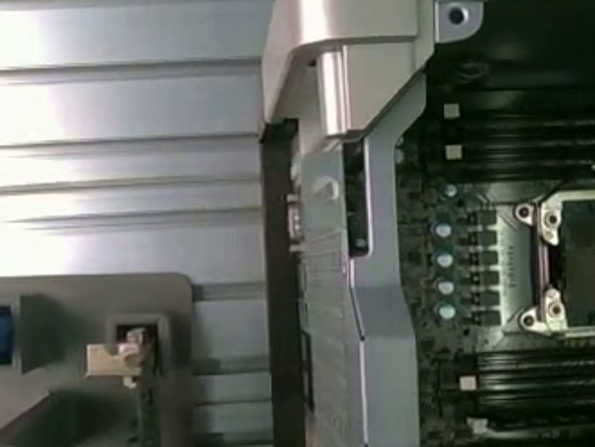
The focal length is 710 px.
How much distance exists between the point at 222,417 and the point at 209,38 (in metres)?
0.203

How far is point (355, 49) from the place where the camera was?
0.220 metres

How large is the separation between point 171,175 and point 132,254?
0.047 meters

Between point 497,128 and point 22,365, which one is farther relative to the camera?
point 497,128

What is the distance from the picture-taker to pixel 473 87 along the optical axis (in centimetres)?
37.0

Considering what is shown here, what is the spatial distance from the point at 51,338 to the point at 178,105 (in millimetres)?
141

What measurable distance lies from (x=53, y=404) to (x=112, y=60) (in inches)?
7.19

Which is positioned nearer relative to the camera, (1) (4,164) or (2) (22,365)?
(2) (22,365)

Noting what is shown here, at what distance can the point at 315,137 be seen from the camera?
0.989 feet

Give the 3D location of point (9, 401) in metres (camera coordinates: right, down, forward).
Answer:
(-0.151, 0.093, 0.354)

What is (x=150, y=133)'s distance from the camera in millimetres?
379

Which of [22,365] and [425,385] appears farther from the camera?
[425,385]

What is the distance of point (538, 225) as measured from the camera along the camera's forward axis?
0.373 meters

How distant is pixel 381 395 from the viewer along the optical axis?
210mm

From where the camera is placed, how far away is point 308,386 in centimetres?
33.7

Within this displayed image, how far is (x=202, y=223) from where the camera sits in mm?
378

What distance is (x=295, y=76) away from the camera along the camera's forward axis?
0.255 m

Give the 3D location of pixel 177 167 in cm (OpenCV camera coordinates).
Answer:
(-6.5, -2.9, 37.9)

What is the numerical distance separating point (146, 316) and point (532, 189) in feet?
0.679

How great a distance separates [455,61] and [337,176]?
0.406 feet

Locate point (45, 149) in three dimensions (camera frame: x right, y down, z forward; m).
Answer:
(-0.134, -0.039, 0.372)
